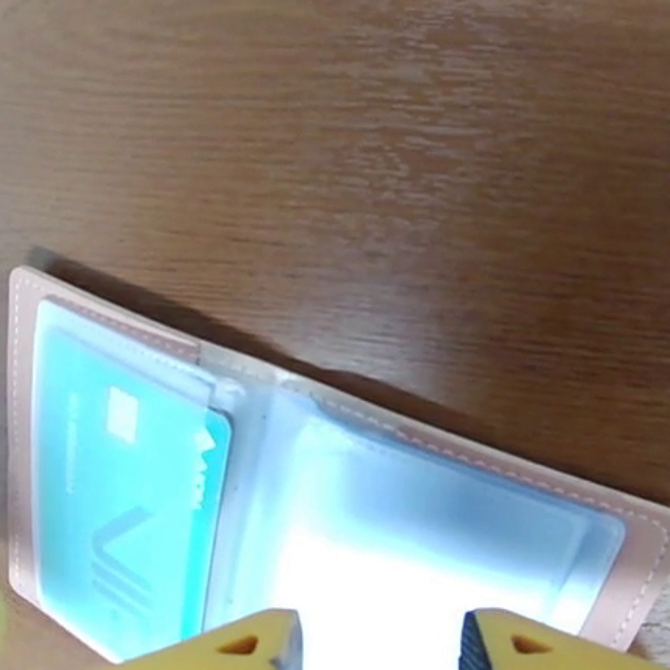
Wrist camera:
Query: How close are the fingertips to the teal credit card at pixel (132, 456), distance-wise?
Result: 8.1 cm
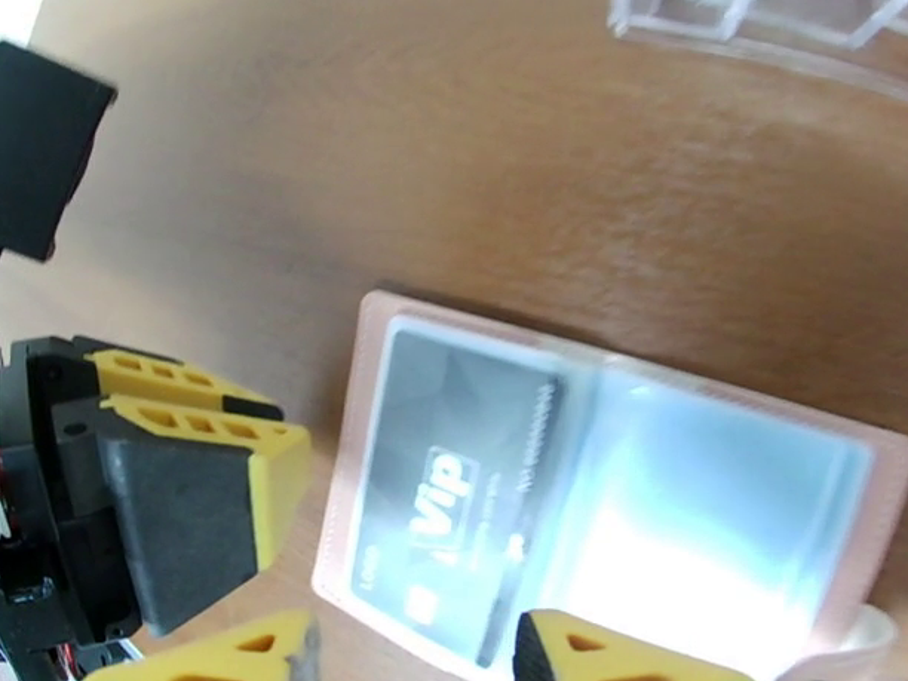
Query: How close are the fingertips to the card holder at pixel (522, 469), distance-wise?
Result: 6.9 cm
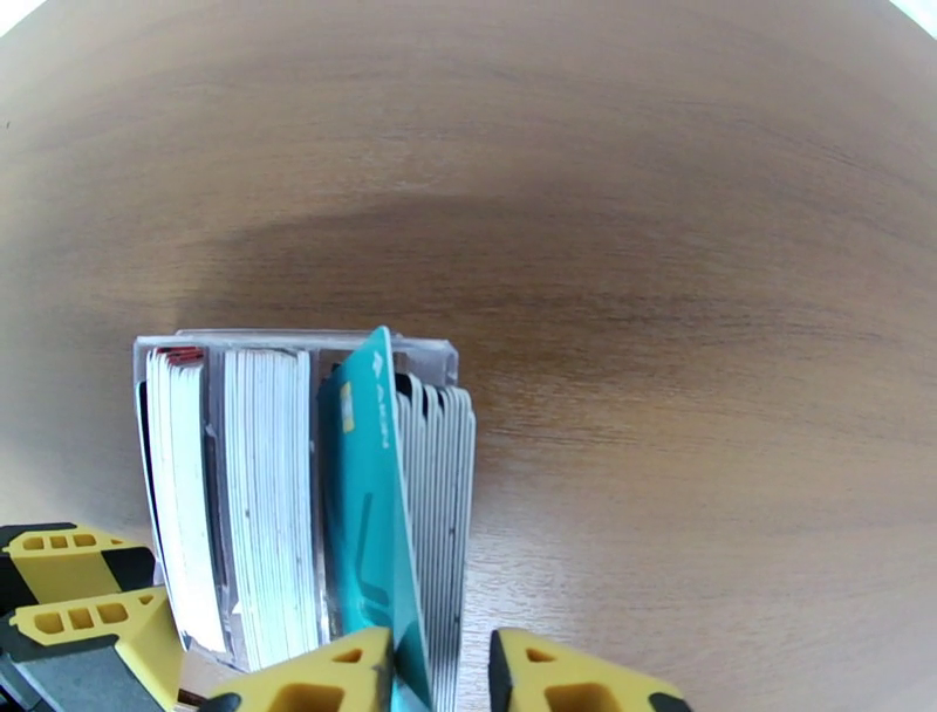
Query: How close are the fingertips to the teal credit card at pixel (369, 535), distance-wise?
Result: 2.9 cm
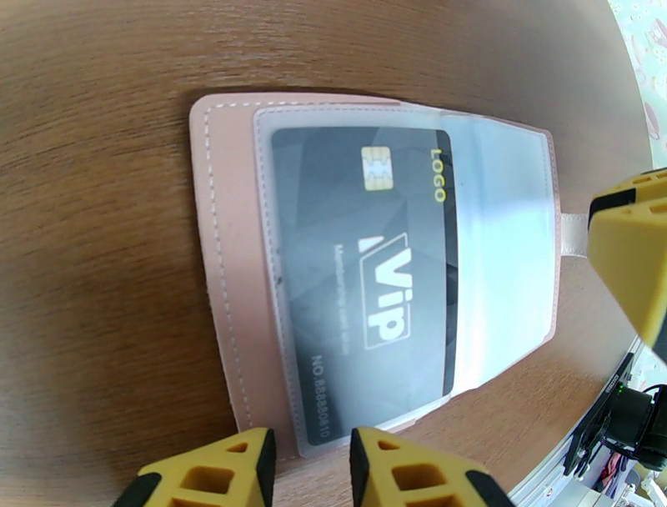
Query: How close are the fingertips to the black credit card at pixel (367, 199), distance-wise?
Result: 6.5 cm
